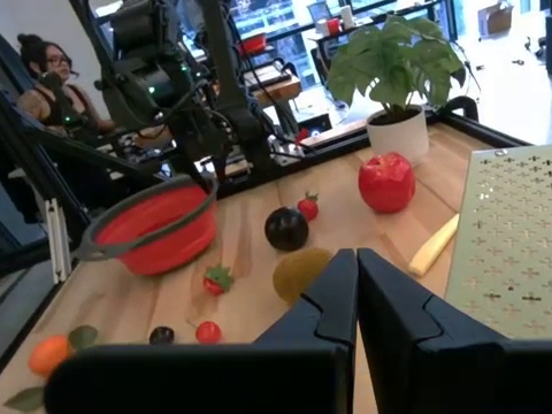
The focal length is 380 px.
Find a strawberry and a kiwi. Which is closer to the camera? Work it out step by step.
Strawberry: at (217, 280), depth ≈ 44.7 cm
Kiwi: at (301, 265), depth ≈ 38.6 cm
Depths: 38.6 < 44.7
Closer to the camera: kiwi
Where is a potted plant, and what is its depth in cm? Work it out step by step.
Position in the image: (396, 62)
Edges: (335, 56), (442, 104)
Apparent size = √((442 − 335)² + (104 − 56)²) = 117 px
Actual size ≈ 16.0 cm
Distance from the camera = focal length × actual size / apparent size = 380 × 16.0 / 117 = 52.0 cm
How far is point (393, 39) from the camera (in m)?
0.487
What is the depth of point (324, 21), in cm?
409.5
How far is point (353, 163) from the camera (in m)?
0.690
